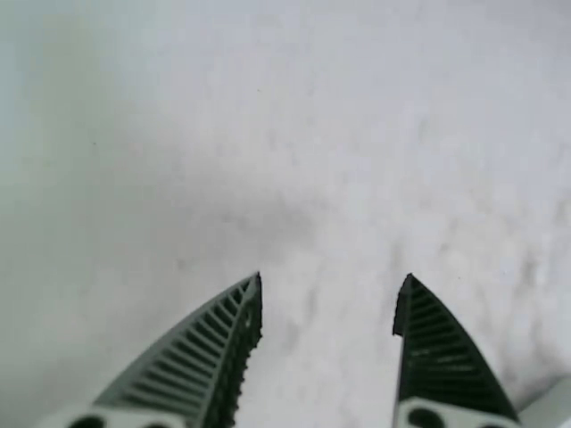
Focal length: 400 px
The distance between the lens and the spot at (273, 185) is 0.161 m.
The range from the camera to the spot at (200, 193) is 0.161 m.
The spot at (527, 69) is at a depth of 0.164 m.
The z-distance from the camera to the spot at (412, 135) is 0.163 m.
